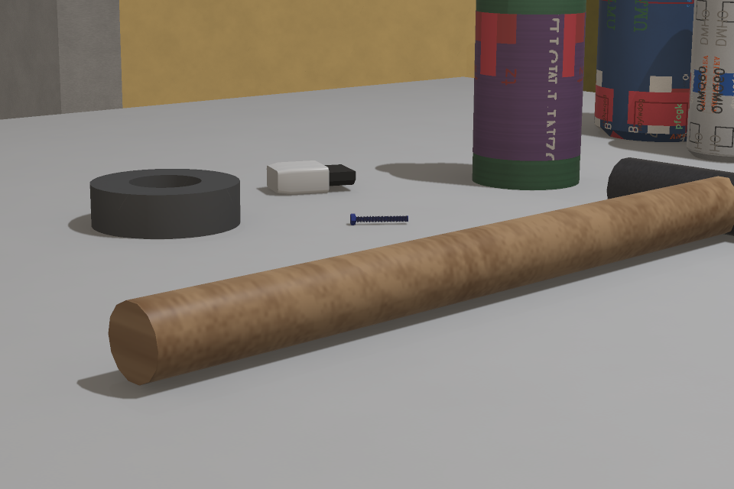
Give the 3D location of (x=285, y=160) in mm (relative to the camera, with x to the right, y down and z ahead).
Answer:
(-46, -48, 808)

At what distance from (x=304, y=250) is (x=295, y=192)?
4.69 inches

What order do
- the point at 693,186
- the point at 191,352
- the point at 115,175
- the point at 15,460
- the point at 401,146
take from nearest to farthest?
the point at 15,460
the point at 191,352
the point at 693,186
the point at 115,175
the point at 401,146

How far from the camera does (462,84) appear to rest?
46.65 inches

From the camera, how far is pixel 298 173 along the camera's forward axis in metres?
0.702

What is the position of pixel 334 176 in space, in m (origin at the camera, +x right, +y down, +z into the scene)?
(-0.016, -0.034, 0.710)

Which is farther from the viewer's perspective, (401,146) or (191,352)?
(401,146)

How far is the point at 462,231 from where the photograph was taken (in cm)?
50.5

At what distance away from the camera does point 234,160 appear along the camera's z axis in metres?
0.807

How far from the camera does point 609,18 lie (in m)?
0.881

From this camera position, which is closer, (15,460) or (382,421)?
(15,460)

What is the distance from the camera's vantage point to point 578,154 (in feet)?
2.407

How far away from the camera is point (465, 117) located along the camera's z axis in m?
0.987

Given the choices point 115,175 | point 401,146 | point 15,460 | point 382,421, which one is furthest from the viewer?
point 401,146

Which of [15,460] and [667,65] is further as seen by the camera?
[667,65]

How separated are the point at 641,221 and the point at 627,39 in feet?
1.107

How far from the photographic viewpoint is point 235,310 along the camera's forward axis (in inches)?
16.66

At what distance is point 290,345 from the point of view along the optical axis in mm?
447

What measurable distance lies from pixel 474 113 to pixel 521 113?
3.2 cm

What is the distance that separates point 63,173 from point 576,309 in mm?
355

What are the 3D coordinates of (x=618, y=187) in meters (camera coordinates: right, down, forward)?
(0.113, -0.026, 0.647)

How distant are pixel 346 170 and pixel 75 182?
0.465ft

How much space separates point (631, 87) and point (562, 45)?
17.9 centimetres
